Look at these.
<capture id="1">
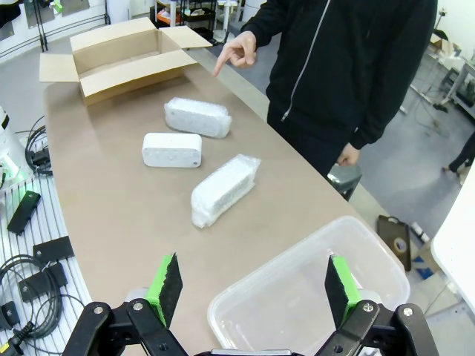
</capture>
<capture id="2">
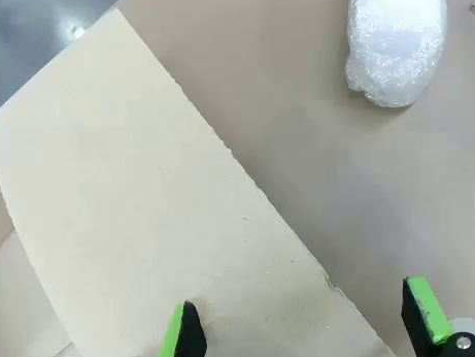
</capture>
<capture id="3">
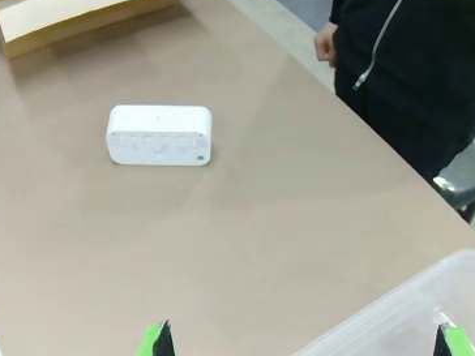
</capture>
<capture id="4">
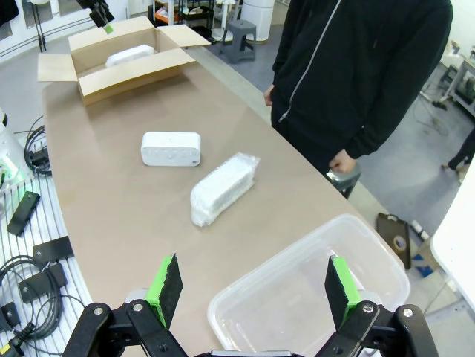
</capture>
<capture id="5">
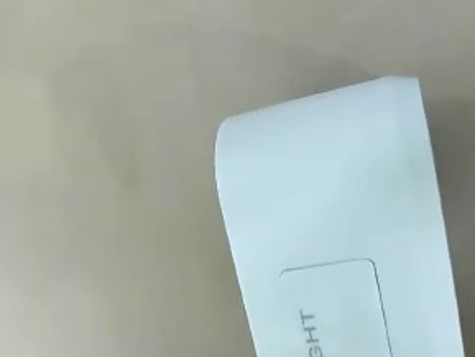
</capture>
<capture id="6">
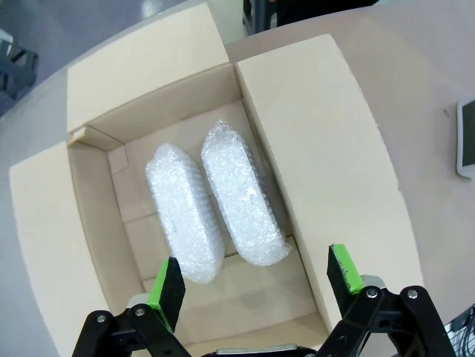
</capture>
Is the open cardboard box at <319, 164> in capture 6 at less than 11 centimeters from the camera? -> Nope.
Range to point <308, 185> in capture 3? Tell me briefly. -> It's about 63.4 centimeters away.
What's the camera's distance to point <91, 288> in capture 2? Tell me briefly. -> It's 16.1 centimeters away.
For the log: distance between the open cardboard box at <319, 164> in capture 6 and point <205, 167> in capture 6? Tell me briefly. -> My estimate is 13.2 centimeters.
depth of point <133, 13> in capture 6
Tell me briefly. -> About 150.5 centimeters.
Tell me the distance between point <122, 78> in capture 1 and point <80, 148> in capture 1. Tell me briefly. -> roughly 22.2 centimeters
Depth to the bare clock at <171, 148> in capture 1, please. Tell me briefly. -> Maybe 57.7 centimeters.
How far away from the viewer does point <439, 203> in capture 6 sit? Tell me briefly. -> Around 34.7 centimeters.
